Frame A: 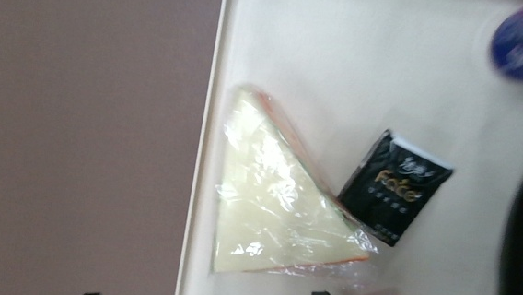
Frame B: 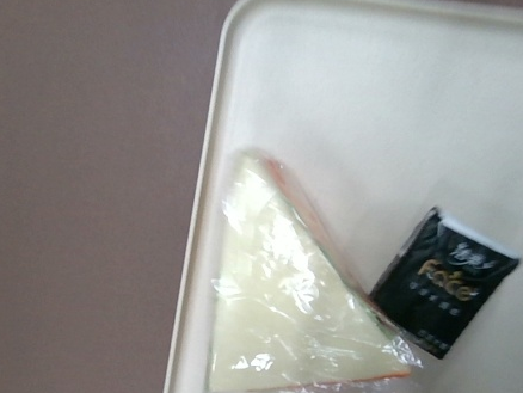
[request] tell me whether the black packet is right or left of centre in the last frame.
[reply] right
